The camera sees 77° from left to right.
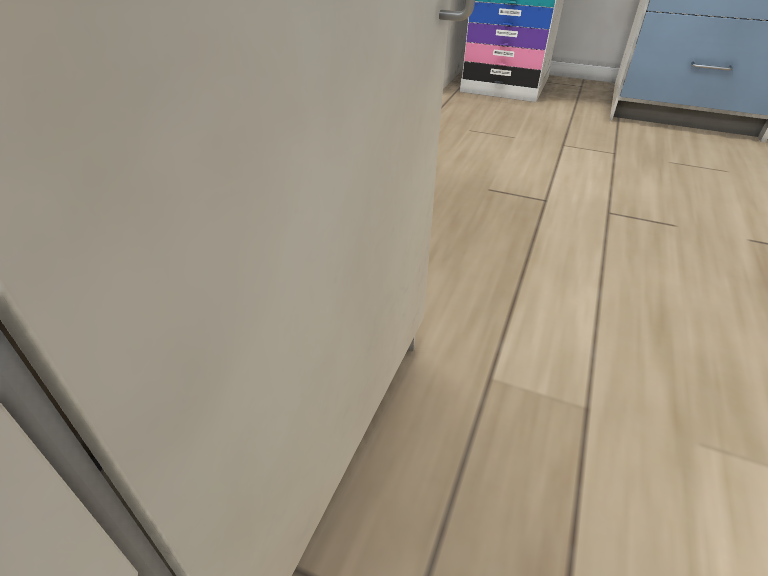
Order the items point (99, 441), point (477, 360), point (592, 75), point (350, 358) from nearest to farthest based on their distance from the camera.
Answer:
point (99, 441), point (350, 358), point (477, 360), point (592, 75)

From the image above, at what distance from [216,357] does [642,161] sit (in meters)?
1.781

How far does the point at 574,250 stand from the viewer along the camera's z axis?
127.3 centimetres

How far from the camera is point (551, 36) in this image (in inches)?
82.28

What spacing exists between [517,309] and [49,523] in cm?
98.2

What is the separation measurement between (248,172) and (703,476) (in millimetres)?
863

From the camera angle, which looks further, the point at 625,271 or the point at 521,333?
the point at 625,271

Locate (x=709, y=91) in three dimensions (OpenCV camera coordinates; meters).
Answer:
(1.208, -0.729, 1.790)

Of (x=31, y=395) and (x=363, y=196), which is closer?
(x=31, y=395)

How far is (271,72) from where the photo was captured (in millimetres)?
295

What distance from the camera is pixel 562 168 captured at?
1.646 meters

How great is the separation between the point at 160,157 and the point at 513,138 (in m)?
1.792

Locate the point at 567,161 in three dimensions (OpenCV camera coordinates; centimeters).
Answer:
(64.3, -44.3, 168.9)

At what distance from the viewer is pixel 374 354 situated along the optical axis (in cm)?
66.4

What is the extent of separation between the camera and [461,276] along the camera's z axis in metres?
1.184

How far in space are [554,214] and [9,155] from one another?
1.405 metres

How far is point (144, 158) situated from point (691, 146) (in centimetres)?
206.6

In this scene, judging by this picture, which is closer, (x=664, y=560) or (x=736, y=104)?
(x=664, y=560)

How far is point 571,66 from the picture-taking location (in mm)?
2412

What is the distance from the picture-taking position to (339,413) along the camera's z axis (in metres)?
0.586

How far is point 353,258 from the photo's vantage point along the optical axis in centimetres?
50.0

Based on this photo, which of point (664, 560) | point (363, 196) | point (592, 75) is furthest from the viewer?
point (592, 75)

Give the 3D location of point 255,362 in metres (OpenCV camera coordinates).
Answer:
(-0.097, 0.056, 0.365)
